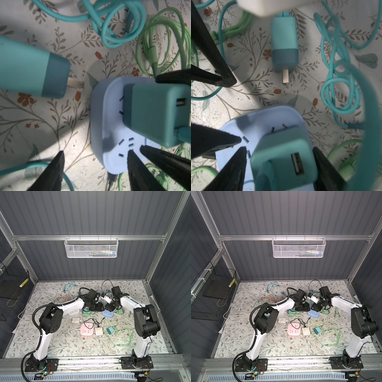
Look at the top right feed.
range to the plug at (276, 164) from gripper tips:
3 cm
